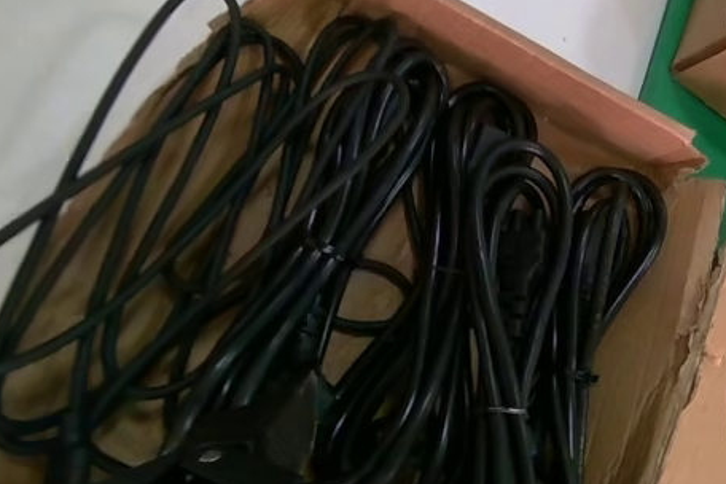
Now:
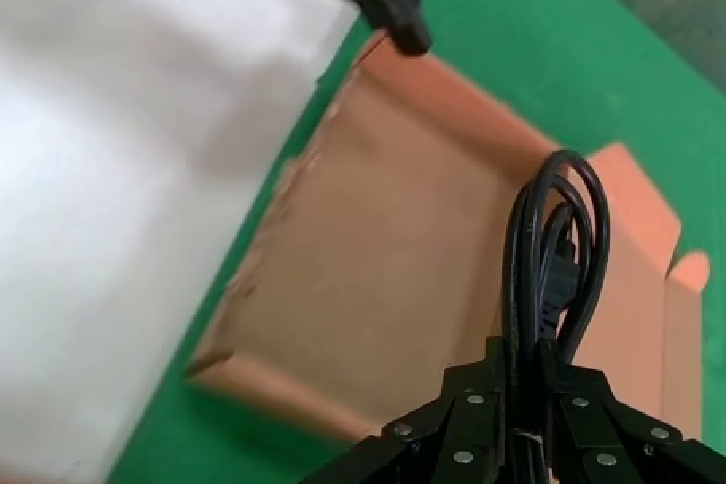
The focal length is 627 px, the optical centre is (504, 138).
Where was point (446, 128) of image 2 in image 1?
out of view
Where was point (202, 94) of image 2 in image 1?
out of view
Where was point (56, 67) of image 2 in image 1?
out of view
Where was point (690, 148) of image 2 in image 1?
out of view
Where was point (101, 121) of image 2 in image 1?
out of view
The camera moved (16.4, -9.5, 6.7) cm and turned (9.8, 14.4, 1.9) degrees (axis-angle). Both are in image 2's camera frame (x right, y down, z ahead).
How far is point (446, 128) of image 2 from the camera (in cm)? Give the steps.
Same point in image 1: out of view, so can't triangulate
Depth: about 49.9 cm
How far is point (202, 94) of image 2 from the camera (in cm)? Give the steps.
Same point in image 1: out of view, so can't triangulate
Depth: about 40.6 cm
